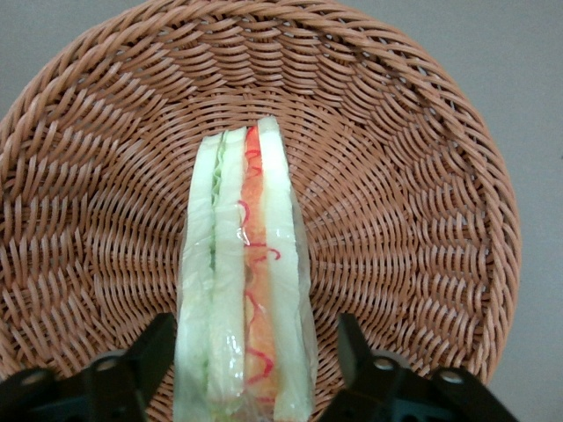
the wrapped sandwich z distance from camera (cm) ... 12.1
